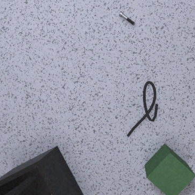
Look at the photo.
The separation between the fingertips and the bolt measures 26.6 centimetres.
The separation between the fingertips and the block measures 18.5 centimetres.
